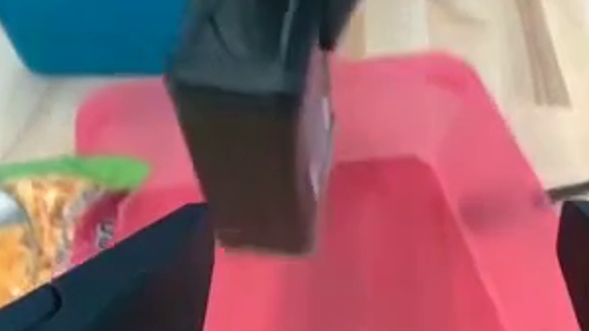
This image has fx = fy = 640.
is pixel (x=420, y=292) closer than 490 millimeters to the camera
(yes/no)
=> yes
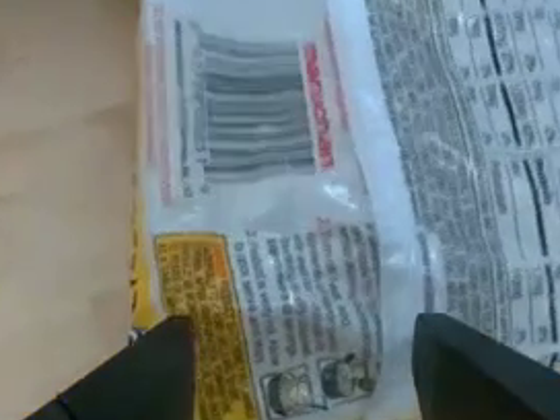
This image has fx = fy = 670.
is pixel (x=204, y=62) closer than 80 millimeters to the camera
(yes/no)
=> no
